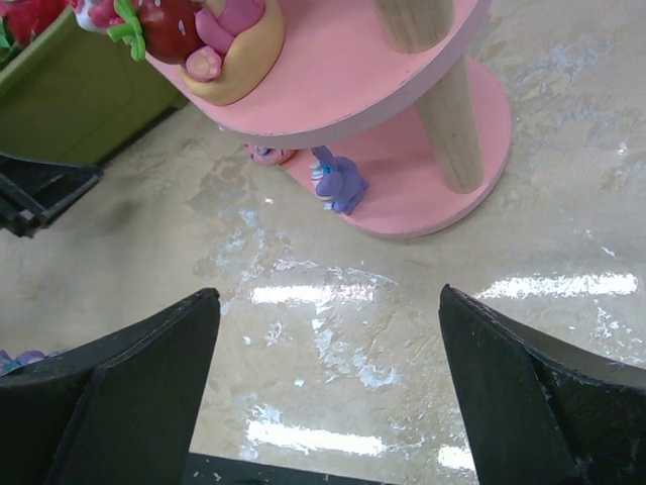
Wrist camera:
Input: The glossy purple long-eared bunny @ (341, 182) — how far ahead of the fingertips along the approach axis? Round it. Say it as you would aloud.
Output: thirteen centimetres
